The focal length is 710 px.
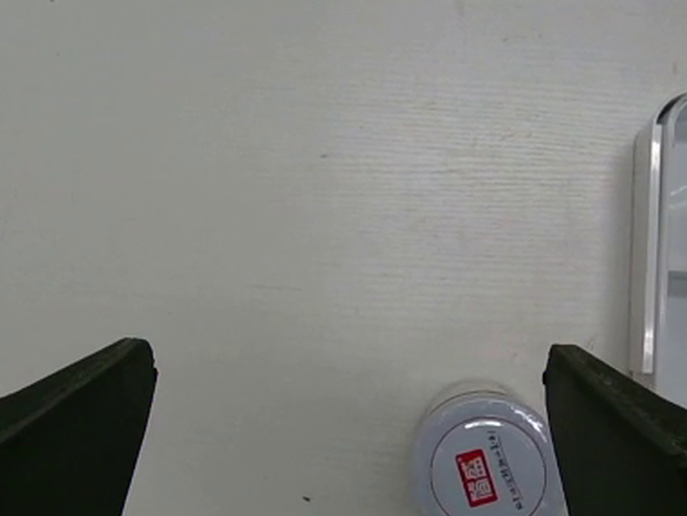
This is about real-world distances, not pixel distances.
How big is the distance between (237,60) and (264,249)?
0.11 meters

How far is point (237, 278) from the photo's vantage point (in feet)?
1.27

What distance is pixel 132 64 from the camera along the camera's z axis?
0.41 m

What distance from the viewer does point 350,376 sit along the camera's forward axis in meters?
0.37

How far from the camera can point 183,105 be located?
0.40 m

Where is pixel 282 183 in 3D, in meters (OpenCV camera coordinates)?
(-0.033, -0.041, 0.390)

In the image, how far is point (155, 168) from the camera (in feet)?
1.32

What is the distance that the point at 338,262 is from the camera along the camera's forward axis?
380 mm

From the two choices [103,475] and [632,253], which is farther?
[632,253]

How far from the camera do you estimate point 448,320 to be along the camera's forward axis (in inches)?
14.50

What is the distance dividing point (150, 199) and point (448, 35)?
0.19m

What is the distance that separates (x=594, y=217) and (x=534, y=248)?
0.113 ft

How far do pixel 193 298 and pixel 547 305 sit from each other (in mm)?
189

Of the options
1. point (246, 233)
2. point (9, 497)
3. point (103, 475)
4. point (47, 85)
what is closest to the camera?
point (9, 497)

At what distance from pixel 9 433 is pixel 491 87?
1.088ft

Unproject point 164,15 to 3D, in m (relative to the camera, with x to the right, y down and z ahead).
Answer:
(-0.102, -0.139, 0.413)

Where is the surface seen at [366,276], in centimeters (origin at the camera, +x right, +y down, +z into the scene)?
(1.3, 1.0, 37.7)

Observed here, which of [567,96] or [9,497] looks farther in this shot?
[567,96]

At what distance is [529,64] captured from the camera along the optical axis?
1.243 feet

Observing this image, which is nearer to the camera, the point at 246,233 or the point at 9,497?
the point at 9,497

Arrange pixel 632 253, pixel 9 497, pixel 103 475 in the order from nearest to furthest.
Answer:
pixel 9 497, pixel 103 475, pixel 632 253

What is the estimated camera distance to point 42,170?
41.2 centimetres

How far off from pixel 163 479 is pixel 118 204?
0.502ft
